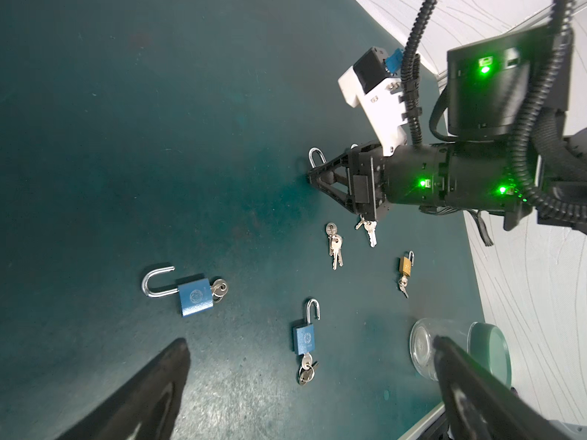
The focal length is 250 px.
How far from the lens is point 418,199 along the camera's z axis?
224 millimetres

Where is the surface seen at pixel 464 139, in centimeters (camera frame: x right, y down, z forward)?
(13.2, -5.8, 18.2)

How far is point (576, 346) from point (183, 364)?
0.778 metres

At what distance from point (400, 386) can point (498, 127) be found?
34.7cm

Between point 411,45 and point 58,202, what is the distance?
28.6 cm

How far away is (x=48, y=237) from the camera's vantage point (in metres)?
0.178

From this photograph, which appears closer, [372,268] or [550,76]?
[550,76]

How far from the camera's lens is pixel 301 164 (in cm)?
32.3

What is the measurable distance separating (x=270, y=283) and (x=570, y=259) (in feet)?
2.189

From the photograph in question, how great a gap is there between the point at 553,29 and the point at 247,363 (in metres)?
0.317

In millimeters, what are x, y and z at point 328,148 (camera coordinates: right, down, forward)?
(51, -97, 358)

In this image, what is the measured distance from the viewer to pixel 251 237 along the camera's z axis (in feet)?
0.867

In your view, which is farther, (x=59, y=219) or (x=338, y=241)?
(x=338, y=241)

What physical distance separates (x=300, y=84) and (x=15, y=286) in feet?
1.100

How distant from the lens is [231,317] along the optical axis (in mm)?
238

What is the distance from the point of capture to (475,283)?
1.921 feet

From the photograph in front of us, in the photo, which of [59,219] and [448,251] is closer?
[59,219]

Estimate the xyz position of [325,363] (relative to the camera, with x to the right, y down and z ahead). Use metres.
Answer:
(0.038, 0.154, 0.291)

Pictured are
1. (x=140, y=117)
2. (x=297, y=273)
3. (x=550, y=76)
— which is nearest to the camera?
(x=550, y=76)

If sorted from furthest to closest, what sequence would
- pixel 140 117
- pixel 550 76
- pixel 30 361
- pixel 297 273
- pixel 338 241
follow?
pixel 338 241 → pixel 297 273 → pixel 140 117 → pixel 30 361 → pixel 550 76

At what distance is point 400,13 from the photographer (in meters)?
0.533

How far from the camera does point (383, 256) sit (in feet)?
1.282

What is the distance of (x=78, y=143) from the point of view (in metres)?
0.195
